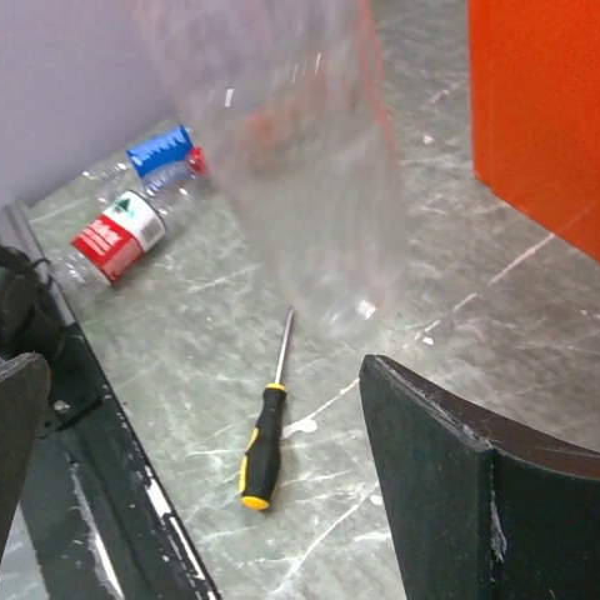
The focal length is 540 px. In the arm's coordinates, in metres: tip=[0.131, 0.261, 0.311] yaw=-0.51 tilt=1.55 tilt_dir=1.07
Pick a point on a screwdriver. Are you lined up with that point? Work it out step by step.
Screwdriver: at (260, 465)
Where the gripper would land if lowered straight down: (357, 584)
Gap right in the image ≈ -0.056 m
Gap up in the image ≈ 0.080 m
Image right, in the arm's axes = (cos(yaw), sin(yaw)) = (cos(-0.51), sin(-0.51)) = (0.873, -0.488)
Image up, in the arm's axes = (-sin(yaw), cos(yaw)) = (0.488, 0.873)
Move = gap right × image right + gap up × image up = -0.056 × (0.873, -0.488) + 0.080 × (0.488, 0.873) = (-0.010, 0.097) m
Target = tip + move = (0.131, 0.261) + (-0.010, 0.097) = (0.121, 0.358) m
Length of the move = √((-0.010)² + 0.097²) = 0.098 m
Lined up (within 0.02 m)? 0.098 ≥ 0.02, so no
